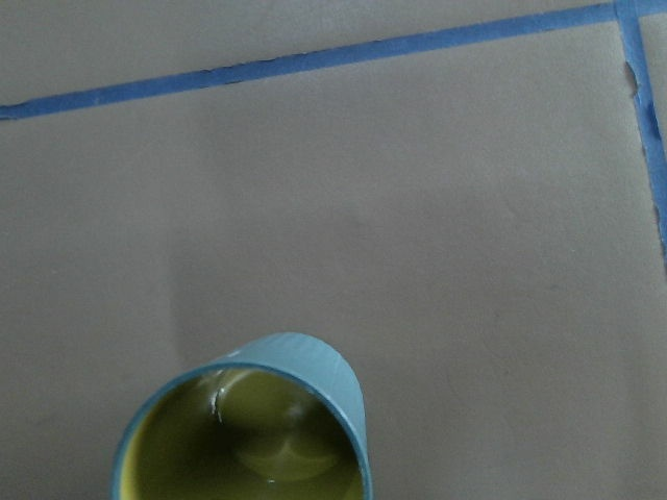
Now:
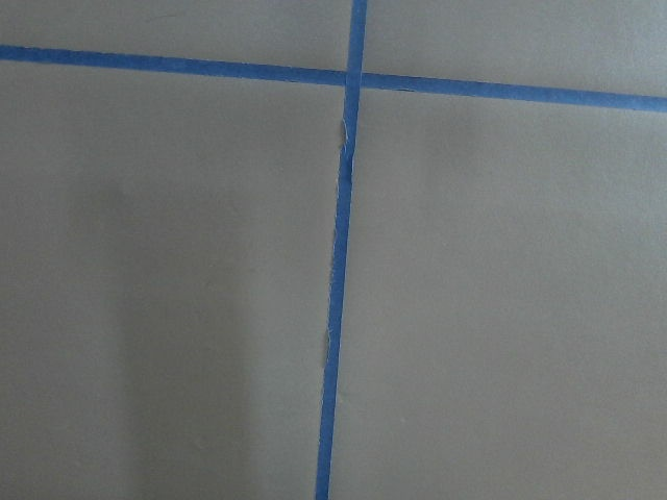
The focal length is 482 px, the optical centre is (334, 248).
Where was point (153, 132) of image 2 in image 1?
[384, 135]
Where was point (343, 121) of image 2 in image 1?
[627, 62]
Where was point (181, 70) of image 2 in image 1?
[404, 51]
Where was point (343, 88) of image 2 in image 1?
[615, 22]
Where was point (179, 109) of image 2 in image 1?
[412, 99]
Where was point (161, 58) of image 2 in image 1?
[376, 44]
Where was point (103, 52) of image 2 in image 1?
[304, 54]
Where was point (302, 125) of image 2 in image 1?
[575, 80]
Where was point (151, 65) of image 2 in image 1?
[366, 54]
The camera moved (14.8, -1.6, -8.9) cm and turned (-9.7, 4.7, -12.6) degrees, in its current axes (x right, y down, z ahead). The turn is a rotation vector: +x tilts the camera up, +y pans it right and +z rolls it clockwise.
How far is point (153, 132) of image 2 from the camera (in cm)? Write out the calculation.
Same point in image 1: (384, 135)
Lens distortion: small
Corrected for the turn = (384, 135) rotated by (9.7, -4.7, 12.6) degrees = (380, 57)
Shift in x = 380 - 153 = 227 px
Pixels from centre = 380 - 334 = 46 px
Depth = (focal length * move right - pixels from centre * move ahead) / shift = (482 * 14.8 - 46 * (-8.9)) / 227 = (7133.6 - (-409.4)) / 227 = 7543 / 227 = 33.2 cm
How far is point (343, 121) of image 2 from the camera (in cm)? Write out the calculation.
Same point in image 1: (627, 62)
Lens distortion: small
Corrected for the turn = (627, 62) rotated by (9.7, -4.7, 12.6) degrees = (636, 42)
Shift in x = 636 - 343 = 293 px
Pixels from centre = 636 - 334 = 302 px
Depth = (focal length * move right - pixels from centre * move ahead) / shift = (482 * 14.8 - 302 * (-8.9)) / 293 = (7133.6 - (-2687.8)) / 293 = 9821.4 / 293 = 33.5 cm
